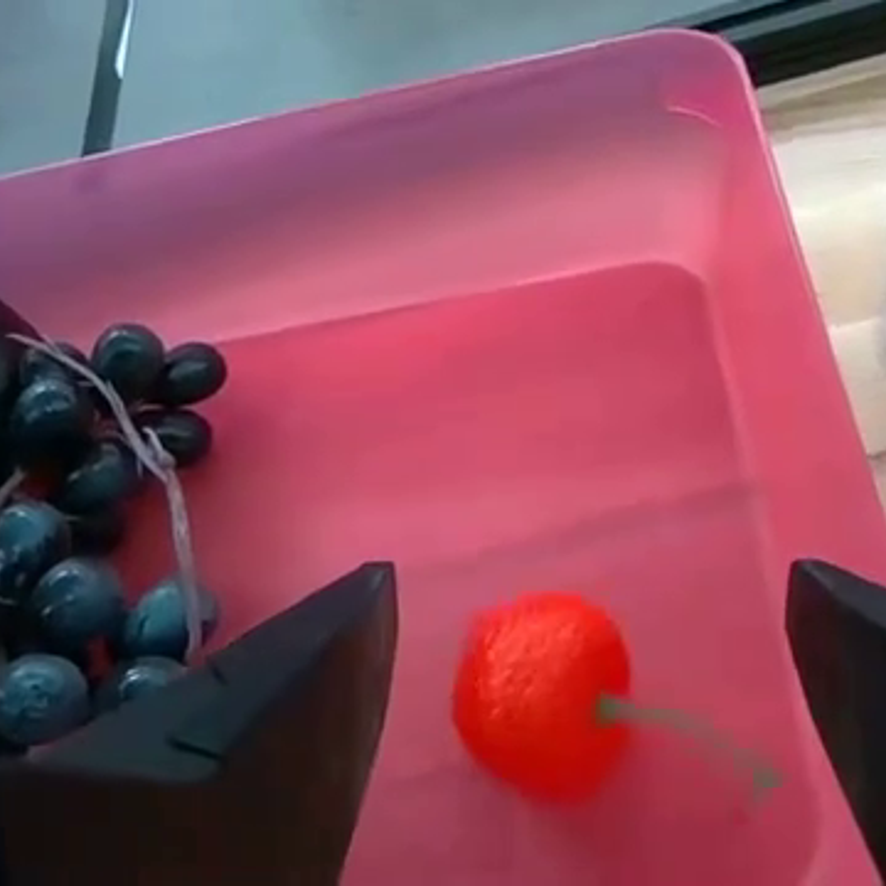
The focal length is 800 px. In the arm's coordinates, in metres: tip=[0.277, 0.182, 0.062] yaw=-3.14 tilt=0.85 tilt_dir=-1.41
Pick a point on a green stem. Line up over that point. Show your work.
Green stem: pixel (685, 724)
Going straight down, the gripper lands at: (626, 678)
Gap right in the picture ≈ 0.010 m
Gap up in the picture ≈ -0.005 m
Picture right, in the arm's axes = (cos(yaw), sin(yaw)) = (cos(-3.14), sin(-3.14)) = (-1.000, -0.002)
Picture up, in the arm's axes = (-sin(yaw), cos(yaw)) = (0.002, -1.000)
Move = gap right × picture right + gap up × picture up = 0.010 × (-1.000, -0.002) + (-0.005) × (0.002, -1.000) = (-0.010, 0.005) m
Goal = tip + move = (0.277, 0.182) + (-0.010, 0.005) = (0.267, 0.187) m
Distance to move = √((-0.010)² + 0.005²) = 0.011 m
Lined up to begin with (within 0.02 m)? 0.011 < 0.02, so yes
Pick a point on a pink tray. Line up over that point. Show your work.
Pink tray: pixel (466, 200)
Going straight down, the gripper lands at: (626, 678)
Gap right in the picture ≈ -0.036 m
Gap up in the picture ≈ 0.130 m
Picture right, in the arm's axes = (cos(yaw), sin(yaw)) = (cos(-3.14), sin(-3.14)) = (-1.000, -0.002)
Picture up, in the arm's axes = (-sin(yaw), cos(yaw)) = (0.002, -1.000)
Move = gap right × picture right + gap up × picture up = -0.036 × (-1.000, -0.002) + 0.130 × (0.002, -1.000) = (0.036, -0.130) m
Goal = tip + move = (0.277, 0.182) + (0.036, -0.130) = (0.313, 0.052) m
Distance to move = √(0.036² + (-0.130)²) = 0.135 m
Lined up to begin with (within 0.02 m)? 0.135 ≥ 0.02, so no
